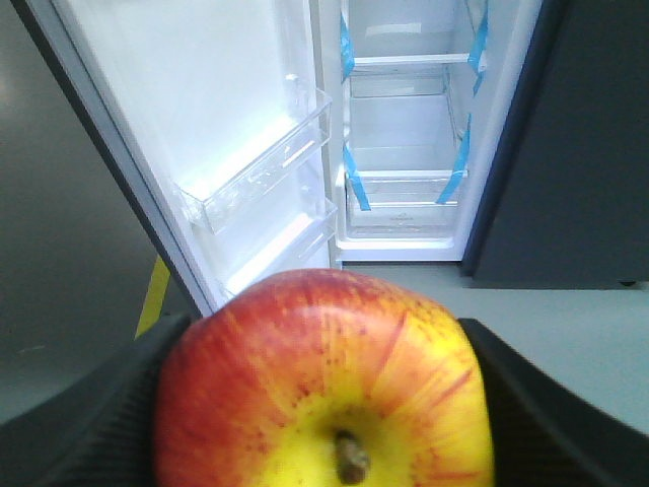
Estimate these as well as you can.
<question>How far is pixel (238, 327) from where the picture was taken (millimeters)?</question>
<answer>89</answer>
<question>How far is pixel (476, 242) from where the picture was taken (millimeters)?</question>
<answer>1186</answer>
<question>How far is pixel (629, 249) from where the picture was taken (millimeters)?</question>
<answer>1134</answer>
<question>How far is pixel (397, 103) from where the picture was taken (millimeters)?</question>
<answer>1344</answer>
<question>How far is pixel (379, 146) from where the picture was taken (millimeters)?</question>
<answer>1466</answer>
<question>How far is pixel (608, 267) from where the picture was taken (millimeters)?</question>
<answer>1204</answer>
